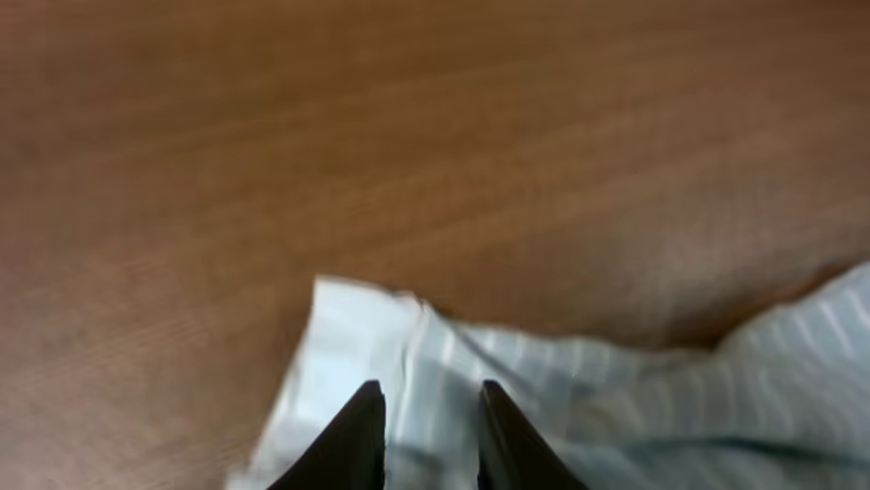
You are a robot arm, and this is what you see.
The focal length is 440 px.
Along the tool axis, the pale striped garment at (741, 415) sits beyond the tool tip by 4.0 centimetres.
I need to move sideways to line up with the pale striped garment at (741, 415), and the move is 10.7 centimetres right.
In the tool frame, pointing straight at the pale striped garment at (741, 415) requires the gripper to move down.
